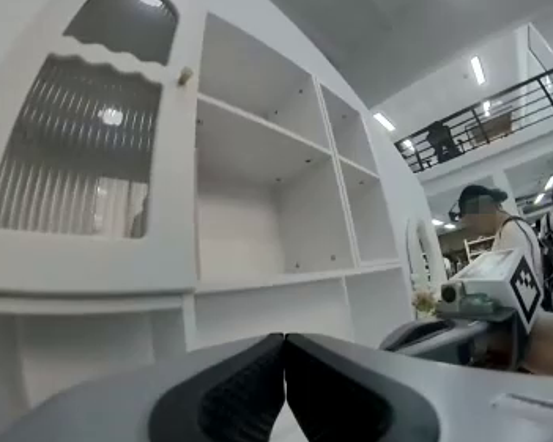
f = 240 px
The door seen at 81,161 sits twenty-four centimetres from the camera.
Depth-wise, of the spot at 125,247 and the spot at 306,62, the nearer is the spot at 125,247.
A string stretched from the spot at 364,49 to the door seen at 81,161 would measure six hundred twenty-one centimetres.
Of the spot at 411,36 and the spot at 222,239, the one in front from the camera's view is the spot at 222,239.
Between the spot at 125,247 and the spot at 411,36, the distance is six hundred nineteen centimetres.
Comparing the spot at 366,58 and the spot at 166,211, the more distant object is the spot at 366,58.
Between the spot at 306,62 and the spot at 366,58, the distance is four hundred sixty-six centimetres.
